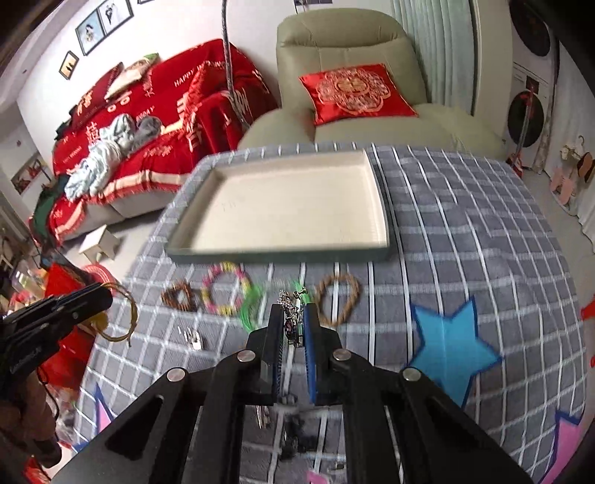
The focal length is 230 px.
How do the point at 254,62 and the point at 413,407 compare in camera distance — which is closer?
the point at 413,407

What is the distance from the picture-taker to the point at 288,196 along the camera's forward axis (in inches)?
13.71

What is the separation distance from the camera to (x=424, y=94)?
0.837 m

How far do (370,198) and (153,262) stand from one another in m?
0.354

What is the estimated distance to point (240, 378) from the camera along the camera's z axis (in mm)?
65

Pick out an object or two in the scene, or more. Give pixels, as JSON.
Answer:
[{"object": "brooch", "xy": [291, 325]}]

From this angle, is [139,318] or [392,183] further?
[392,183]

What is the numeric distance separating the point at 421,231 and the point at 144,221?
1686 millimetres

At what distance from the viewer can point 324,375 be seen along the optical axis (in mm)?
67

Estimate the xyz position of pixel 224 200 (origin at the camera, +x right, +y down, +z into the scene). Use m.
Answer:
(-0.115, -0.094, 0.377)

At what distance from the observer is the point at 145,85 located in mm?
1041

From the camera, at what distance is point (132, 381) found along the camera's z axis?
0.686 ft

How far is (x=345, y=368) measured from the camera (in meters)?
0.067

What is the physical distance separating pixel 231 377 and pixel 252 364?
1.0 cm

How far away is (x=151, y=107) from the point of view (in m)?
1.151

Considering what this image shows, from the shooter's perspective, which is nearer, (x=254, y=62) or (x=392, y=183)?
(x=392, y=183)

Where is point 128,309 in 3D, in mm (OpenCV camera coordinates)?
(-251, 84, 279)

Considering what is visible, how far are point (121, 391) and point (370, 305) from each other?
0.337 metres
